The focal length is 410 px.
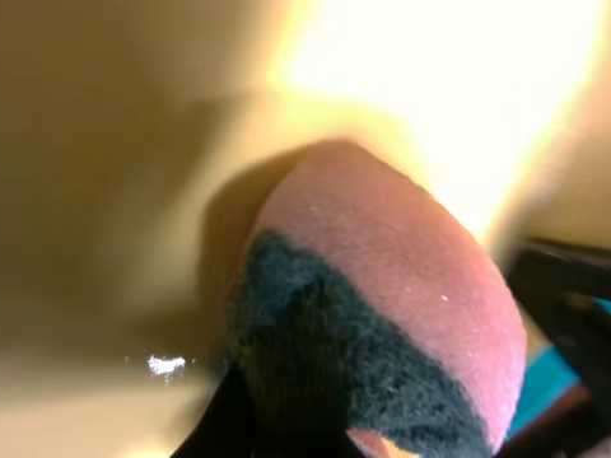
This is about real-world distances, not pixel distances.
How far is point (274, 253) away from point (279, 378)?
2.0 centimetres

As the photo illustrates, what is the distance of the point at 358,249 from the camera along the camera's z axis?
70mm

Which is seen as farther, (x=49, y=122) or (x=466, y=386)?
(x=466, y=386)

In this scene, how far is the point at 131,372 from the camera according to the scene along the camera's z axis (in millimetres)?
87

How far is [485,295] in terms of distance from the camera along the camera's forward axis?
0.268 ft

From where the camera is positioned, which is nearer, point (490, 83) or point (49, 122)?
point (49, 122)

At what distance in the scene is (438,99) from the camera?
78mm

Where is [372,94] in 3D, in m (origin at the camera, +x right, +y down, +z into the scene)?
(0.011, -0.023, 0.071)

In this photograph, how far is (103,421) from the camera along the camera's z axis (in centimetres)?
9.3

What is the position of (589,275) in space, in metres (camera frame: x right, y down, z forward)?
(0.063, 0.010, 0.098)

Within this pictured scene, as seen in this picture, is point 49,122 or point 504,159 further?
point 504,159

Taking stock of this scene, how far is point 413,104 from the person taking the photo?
76 millimetres

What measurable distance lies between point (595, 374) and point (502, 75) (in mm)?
72

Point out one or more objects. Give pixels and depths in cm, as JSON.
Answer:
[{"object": "sponge", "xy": [381, 317], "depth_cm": 6.9}, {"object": "plate", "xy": [50, 191], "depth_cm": 5.8}]

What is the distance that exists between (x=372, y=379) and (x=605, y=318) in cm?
7.3

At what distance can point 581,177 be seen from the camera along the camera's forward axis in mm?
119

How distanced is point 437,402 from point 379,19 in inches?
2.49

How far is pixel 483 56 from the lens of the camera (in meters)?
0.078
